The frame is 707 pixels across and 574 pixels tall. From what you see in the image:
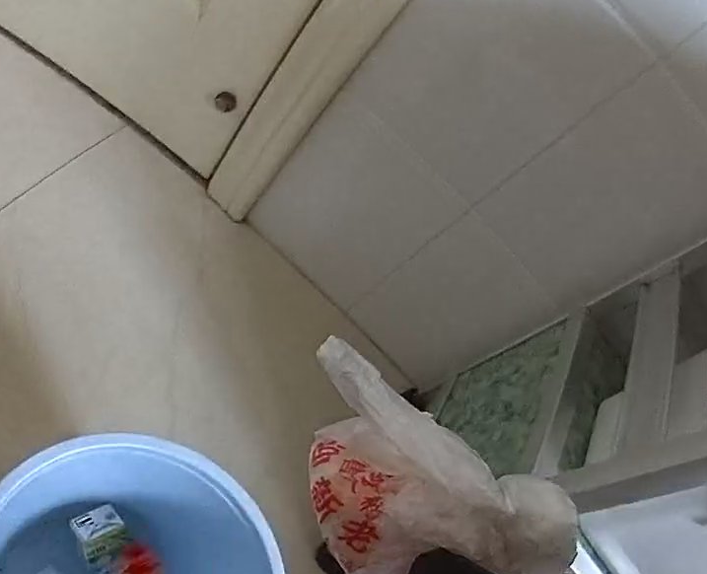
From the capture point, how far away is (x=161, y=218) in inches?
33.96

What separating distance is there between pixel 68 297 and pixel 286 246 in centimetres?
33.8

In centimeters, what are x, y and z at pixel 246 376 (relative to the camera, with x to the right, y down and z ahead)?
(-14.4, 11.9, 82.4)

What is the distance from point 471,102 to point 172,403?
0.514 m

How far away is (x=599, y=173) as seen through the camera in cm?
64.2

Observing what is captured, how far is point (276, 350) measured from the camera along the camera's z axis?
0.867 m

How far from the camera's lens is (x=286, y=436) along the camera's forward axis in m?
0.818

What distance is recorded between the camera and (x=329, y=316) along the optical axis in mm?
940

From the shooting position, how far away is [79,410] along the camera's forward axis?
0.685 meters

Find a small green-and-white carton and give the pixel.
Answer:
(100, 536)

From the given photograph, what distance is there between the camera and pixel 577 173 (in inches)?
25.83

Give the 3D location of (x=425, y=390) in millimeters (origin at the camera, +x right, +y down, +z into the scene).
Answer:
(115, 157, 978)

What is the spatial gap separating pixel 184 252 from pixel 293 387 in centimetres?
24.1

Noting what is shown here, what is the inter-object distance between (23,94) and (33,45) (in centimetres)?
13.9

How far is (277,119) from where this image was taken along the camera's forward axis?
80.5cm

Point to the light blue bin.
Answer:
(213, 560)
